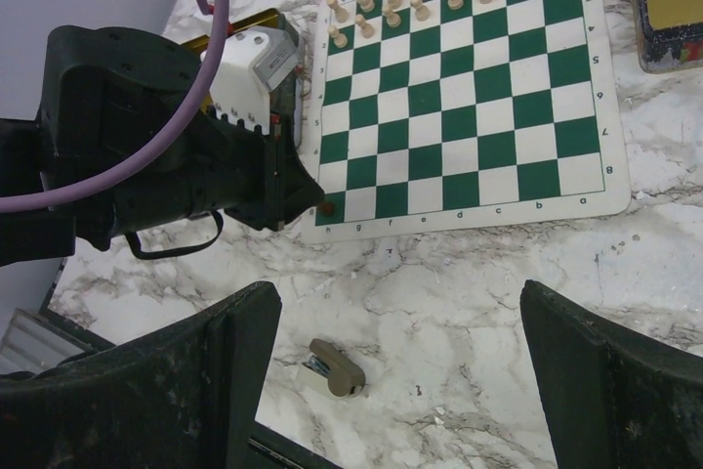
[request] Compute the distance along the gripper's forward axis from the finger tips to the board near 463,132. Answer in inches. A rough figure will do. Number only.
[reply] 11
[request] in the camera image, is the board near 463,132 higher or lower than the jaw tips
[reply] higher
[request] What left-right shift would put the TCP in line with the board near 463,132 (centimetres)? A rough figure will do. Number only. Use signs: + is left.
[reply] -6
